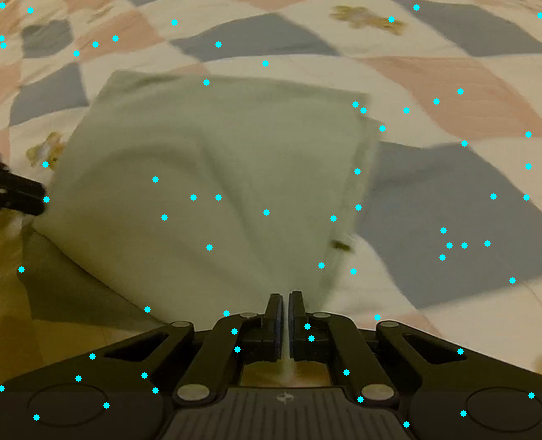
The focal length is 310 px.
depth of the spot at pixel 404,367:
65 mm
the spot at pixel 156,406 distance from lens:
50 mm
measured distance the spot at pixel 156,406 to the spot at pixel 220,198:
152 mm
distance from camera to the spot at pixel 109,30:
376 mm
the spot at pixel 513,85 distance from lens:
220 mm
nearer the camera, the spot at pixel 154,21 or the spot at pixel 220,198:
the spot at pixel 220,198
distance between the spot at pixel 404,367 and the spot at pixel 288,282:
107 mm
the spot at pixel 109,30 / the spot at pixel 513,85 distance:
550 mm
